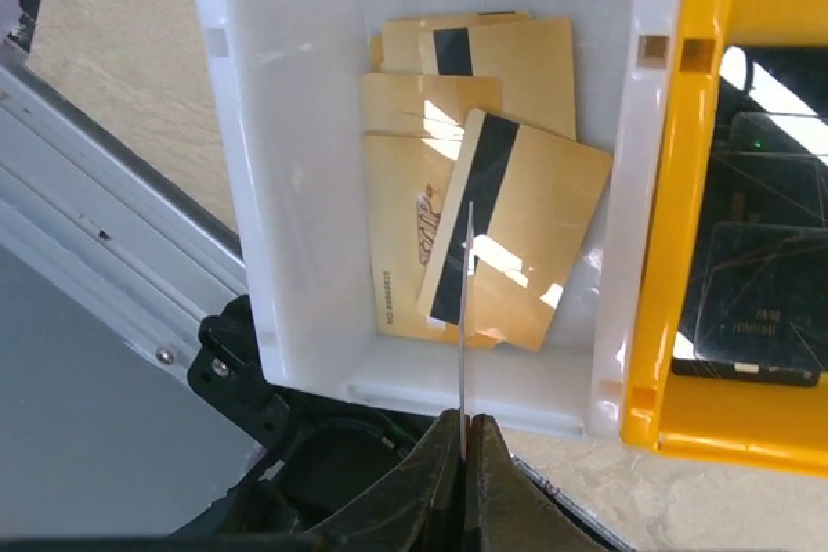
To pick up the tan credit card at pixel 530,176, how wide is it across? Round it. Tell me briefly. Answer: Probably around 5cm.
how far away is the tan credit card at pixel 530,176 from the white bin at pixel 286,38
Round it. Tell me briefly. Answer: ~9cm
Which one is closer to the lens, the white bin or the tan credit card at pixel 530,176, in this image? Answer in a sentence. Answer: The white bin is nearer the lens.
